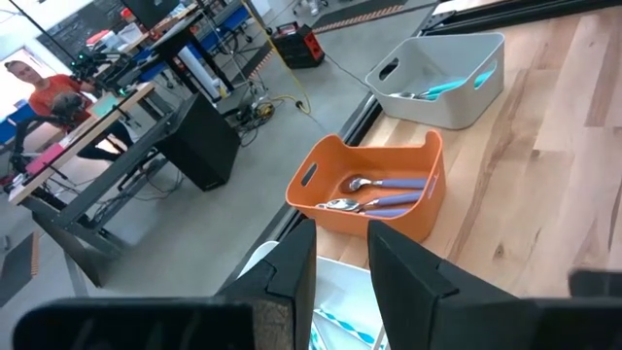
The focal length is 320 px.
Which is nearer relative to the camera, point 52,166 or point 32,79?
point 52,166

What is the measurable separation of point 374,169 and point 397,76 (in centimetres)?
21.1

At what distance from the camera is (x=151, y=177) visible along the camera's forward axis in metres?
2.879

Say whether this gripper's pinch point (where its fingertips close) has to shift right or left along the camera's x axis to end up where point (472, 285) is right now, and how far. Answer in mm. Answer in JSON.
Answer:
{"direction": "right", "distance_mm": 22}

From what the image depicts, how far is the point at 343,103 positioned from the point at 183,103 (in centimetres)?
128.4

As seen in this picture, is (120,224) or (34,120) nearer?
(34,120)

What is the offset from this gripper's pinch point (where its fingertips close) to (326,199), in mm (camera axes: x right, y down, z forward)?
(10, 16, 401)

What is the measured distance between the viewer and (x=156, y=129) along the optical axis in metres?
2.391

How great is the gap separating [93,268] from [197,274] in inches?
48.38

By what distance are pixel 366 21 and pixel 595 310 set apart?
380.5 cm

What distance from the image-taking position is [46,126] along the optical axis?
8.523 ft

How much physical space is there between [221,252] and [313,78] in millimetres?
1905

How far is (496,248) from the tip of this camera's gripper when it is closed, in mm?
303

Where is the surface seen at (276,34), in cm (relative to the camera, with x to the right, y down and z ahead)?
(-38.4, -147.3, 322.6)

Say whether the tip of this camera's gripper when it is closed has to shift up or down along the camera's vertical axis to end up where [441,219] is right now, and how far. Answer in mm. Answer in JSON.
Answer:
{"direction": "down", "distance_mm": 33}

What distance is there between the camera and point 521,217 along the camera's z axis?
13.72 inches

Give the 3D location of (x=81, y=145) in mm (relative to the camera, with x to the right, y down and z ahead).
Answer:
(-1718, -240, 2303)

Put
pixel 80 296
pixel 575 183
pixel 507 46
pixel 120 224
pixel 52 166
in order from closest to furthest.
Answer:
pixel 575 183, pixel 507 46, pixel 52 166, pixel 80 296, pixel 120 224

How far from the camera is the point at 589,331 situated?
36mm

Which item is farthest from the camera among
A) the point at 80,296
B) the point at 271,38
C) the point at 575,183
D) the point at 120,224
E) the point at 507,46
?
the point at 271,38

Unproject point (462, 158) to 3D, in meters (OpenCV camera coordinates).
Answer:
(0.210, -0.027, 0.445)

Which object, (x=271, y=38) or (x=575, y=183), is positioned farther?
(x=271, y=38)

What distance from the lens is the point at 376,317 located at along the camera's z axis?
0.347 metres

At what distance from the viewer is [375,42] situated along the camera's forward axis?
2.961 metres

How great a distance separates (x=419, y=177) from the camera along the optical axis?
450 millimetres

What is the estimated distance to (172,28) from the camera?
288.2 cm

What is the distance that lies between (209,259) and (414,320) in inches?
82.15
